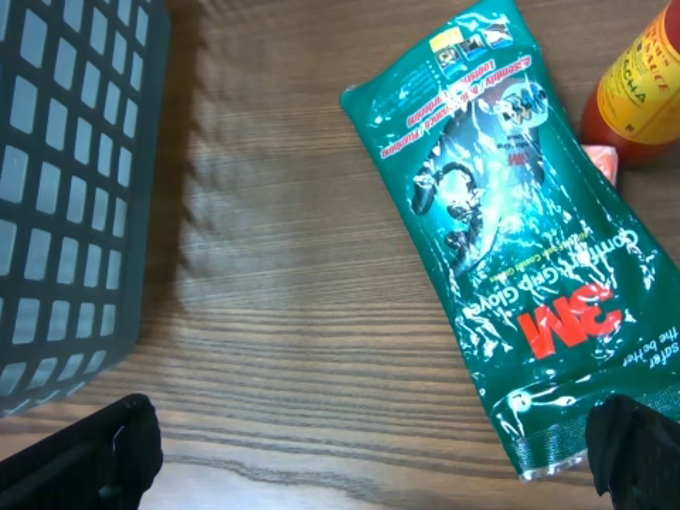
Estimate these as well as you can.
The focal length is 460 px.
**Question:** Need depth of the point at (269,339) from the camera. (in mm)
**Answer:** 346 millimetres.

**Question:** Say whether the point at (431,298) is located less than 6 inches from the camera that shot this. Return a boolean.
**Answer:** False

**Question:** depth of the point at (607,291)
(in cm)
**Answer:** 25.3 centimetres.

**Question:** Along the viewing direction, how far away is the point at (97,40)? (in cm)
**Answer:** 30.0 centimetres.

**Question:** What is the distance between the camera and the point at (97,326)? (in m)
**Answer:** 0.306 metres.

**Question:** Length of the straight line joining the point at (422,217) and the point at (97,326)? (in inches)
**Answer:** 8.8 inches.

